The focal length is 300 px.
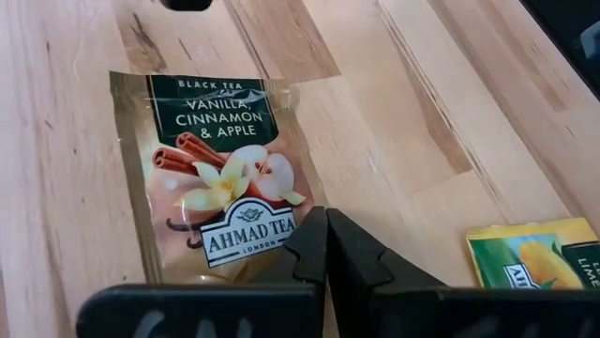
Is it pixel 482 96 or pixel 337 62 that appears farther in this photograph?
pixel 482 96

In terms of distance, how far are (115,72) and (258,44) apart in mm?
57

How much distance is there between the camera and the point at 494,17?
0.650ft

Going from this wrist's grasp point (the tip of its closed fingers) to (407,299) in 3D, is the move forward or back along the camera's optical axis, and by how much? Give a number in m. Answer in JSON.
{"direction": "back", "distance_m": 0.064}

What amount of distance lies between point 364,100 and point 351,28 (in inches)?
1.73

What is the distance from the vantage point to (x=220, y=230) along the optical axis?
3.86 inches

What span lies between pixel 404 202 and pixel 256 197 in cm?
6.0

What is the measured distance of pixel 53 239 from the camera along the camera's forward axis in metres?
0.09

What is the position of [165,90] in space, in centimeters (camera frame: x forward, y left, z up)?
(11.2, 5.1, 3.0)

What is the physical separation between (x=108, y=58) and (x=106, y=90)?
0.01m

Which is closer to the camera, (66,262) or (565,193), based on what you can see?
(66,262)

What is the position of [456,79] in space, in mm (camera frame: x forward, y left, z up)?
(163, -83, 50)

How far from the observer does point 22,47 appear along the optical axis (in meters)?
0.10

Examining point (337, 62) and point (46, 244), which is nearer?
point (46, 244)

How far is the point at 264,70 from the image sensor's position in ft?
0.42

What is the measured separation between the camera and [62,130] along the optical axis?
3.81 inches

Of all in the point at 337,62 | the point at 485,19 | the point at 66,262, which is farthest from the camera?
the point at 485,19

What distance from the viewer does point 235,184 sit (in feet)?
0.35

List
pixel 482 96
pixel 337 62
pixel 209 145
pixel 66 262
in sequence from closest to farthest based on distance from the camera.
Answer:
pixel 66 262
pixel 209 145
pixel 337 62
pixel 482 96

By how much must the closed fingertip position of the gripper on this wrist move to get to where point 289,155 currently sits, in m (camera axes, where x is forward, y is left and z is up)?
(0.005, 0.015, 0.025)

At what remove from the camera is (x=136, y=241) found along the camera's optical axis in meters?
0.09

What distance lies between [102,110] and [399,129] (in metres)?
0.12

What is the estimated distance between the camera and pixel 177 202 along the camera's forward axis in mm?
98

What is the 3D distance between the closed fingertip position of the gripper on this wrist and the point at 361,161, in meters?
0.03

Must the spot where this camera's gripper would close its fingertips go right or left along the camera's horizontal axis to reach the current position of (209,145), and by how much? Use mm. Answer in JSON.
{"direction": "left", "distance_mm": 43}

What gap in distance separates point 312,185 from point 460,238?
6.6cm

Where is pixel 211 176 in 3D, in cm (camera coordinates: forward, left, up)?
(10.4, 3.1, -0.2)
